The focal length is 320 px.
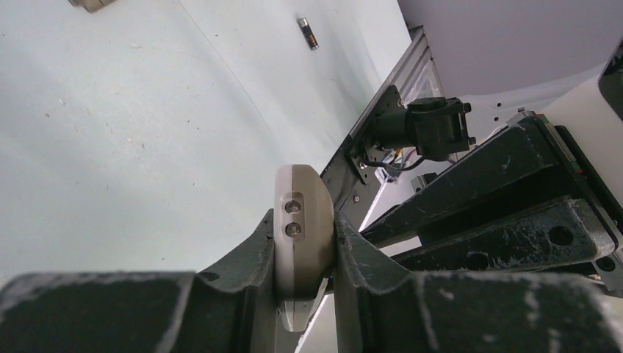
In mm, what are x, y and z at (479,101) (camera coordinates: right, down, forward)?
(222, -100, 421)

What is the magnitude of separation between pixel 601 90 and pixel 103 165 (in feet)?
1.022

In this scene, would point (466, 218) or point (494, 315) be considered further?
point (466, 218)

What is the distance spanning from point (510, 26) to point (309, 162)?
503mm

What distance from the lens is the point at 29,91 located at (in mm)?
221

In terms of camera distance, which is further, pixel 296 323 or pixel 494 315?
pixel 296 323

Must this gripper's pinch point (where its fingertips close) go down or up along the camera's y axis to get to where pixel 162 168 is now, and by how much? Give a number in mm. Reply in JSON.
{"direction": "up", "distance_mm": 26}

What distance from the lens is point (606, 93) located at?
122 mm

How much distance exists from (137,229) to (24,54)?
0.489ft

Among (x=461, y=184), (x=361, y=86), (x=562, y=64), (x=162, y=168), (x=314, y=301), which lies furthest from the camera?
(x=562, y=64)

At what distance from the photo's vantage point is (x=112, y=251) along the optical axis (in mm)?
257

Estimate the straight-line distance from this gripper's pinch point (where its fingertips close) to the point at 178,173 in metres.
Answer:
0.196

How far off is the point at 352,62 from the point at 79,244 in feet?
1.404

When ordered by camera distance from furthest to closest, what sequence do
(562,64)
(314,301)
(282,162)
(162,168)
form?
(562,64) → (282,162) → (162,168) → (314,301)

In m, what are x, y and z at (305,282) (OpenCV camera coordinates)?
(-0.003, 0.034, 0.101)

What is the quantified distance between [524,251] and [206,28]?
32.9cm

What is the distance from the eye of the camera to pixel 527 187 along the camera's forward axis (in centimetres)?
13.3

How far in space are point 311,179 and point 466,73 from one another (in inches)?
28.70

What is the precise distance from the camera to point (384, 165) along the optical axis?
1.751 feet

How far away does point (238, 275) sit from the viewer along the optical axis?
0.256 feet

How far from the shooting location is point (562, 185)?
0.406ft

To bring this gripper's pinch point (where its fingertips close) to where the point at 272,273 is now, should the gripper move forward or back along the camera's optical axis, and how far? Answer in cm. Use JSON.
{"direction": "back", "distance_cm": 5.0}

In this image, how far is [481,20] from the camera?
62.2 cm

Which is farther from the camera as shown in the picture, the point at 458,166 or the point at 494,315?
the point at 458,166

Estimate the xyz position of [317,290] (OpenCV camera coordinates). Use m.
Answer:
(0.001, 0.037, 0.104)

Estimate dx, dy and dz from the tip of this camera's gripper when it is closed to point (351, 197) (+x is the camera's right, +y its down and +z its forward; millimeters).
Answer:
(60, 13, 340)

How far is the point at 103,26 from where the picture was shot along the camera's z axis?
25.4 centimetres
